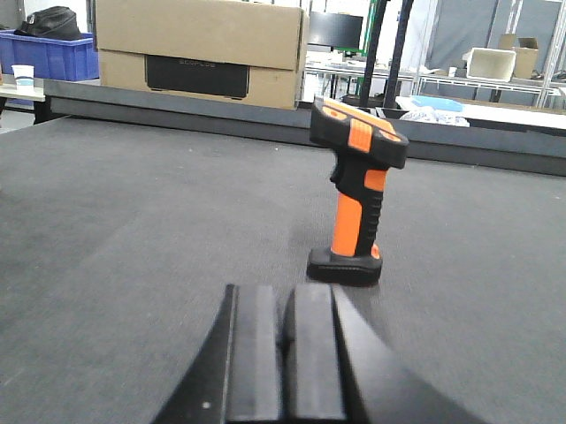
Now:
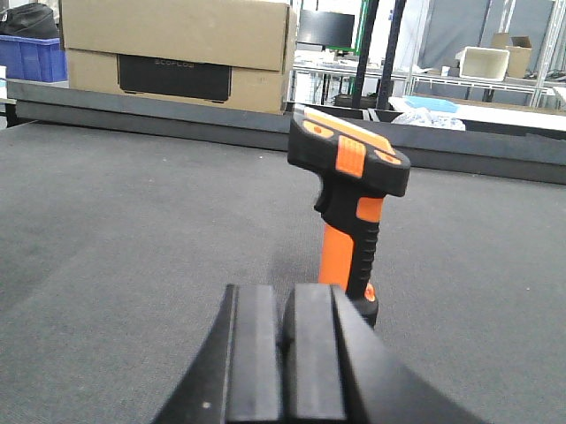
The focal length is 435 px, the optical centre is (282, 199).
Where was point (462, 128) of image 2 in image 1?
[466, 125]
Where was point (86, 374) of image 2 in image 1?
[119, 333]
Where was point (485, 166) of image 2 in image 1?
[485, 159]
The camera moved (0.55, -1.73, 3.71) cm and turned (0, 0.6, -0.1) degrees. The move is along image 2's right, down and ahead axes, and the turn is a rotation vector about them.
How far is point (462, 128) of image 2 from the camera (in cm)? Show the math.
Match in image 1: (466, 125)
Lens distortion: small
Without the rotation = (466, 125) rotated by (0, -0.6, 0.1) degrees = (461, 126)
Shift in y = 126 − 128 = -2 px, too small to triangulate
Estimated depth ≈ 157.3 cm
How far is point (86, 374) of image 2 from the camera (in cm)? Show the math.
Match in image 1: (119, 333)
Lens distortion: small
Without the rotation = (119, 333) rotated by (0, -0.6, 0.1) degrees = (114, 333)
Shift in y = 333 − 374 = -41 px
Pixels from centre = 333 − 199 = 134 px
Depth = (focal length × move down − pixels from centre × move ahead) ÷ shift = (435 × (-1.73) − 134 × 3.71) ÷ (-41) = (-752.55 − 497.14) ÷ (-41) = -1249.69 ÷ (-41) = 30.5 cm
